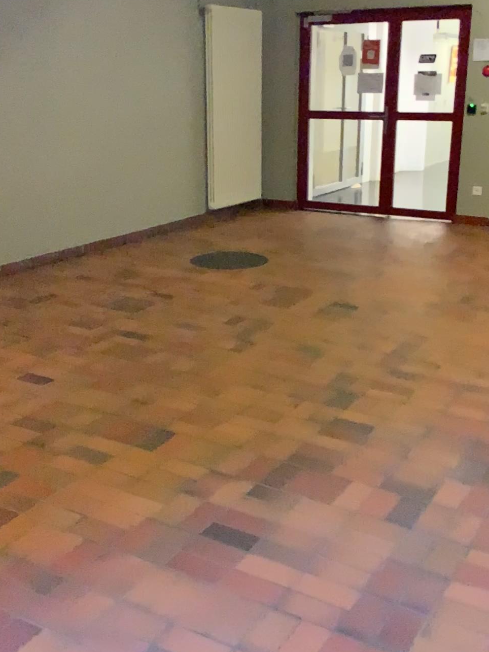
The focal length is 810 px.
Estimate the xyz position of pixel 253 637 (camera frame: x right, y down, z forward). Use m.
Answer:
(0.03, 0.87, 2.27)

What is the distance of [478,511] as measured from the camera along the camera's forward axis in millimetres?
2914

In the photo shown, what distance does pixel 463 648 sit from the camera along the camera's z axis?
2233 mm

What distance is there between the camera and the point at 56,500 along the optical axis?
298cm

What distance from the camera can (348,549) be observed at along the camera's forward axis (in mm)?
2690

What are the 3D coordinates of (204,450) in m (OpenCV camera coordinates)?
(-0.17, 0.52, 3.38)

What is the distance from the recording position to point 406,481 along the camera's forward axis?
313cm

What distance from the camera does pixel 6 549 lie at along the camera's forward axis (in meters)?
2.67

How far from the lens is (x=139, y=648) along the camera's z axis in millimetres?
2227

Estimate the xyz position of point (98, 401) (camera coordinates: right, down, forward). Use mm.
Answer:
(-700, 361, 3864)

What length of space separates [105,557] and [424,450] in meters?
1.43

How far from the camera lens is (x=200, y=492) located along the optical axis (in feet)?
9.98

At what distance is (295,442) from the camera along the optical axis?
11.3 ft
